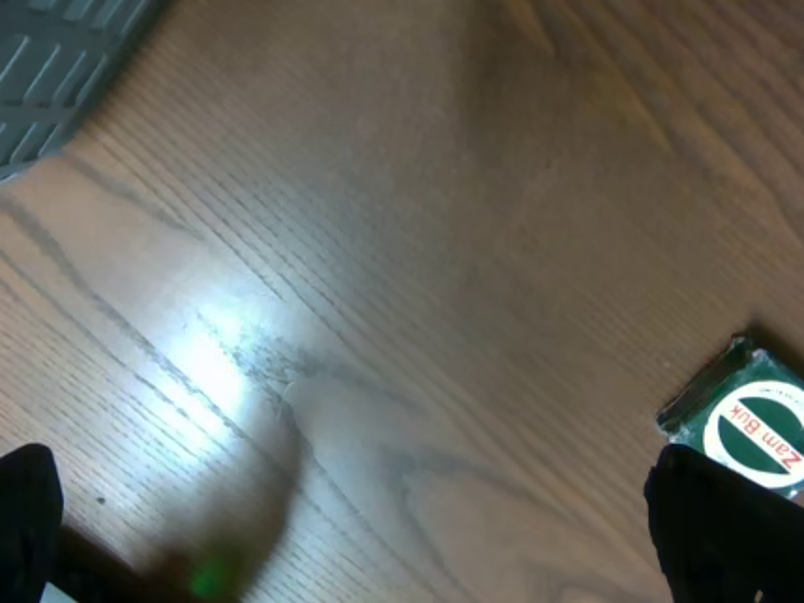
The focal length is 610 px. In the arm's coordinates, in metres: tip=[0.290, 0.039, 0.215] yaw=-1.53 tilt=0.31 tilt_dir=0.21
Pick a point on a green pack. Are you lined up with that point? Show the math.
Green pack: pixel (748, 414)
Spot straight below the gripper: (368, 268)
Gap right in the image: about 0.185 m
Gap up in the image: about -0.065 m
Image right, in the arm's axes = (cos(yaw), sin(yaw)) = (cos(-1.53), sin(-1.53)) = (0.041, -0.999)
Image up, in the arm's axes = (-sin(yaw), cos(yaw)) = (0.999, 0.041)
Move = gap right * image right + gap up * image up = 0.185 * (0.041, -0.999) + (-0.065) * (0.999, 0.041) = (-0.057, -0.187) m
New position = tip + move = (0.290, 0.039) + (-0.057, -0.187) = (0.233, -0.148) m
Length of the move = sqrt((-0.057)^2 + (-0.187)^2) = 0.195 m
Lined up (within 0.02 m)? 0.195 >= 0.02, so no
